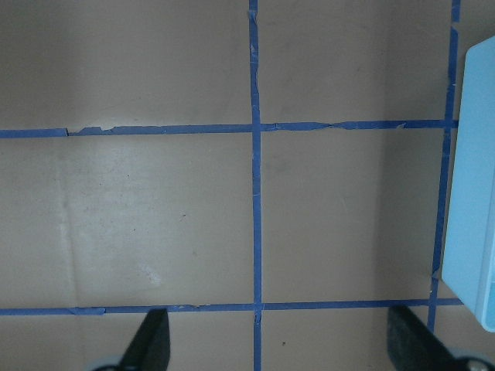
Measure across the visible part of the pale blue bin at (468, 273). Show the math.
True span ≈ 30.1 cm
Opposite edges: (468, 50), (468, 308)
Span in pixels = 308 − 50 = 258 px
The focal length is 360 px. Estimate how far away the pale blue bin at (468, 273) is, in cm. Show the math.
Depth = focal length × true span / span in pixels = 360 × 30.1 / 258 = 42.0 cm
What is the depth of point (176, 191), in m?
0.455
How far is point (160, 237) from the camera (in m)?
0.467
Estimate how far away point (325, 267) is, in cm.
47.7
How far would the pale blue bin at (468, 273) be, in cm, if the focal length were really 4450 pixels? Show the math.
Depth = focal length × true span / span in pixels = 4450 × 30.1 / 258 = 519.2 cm
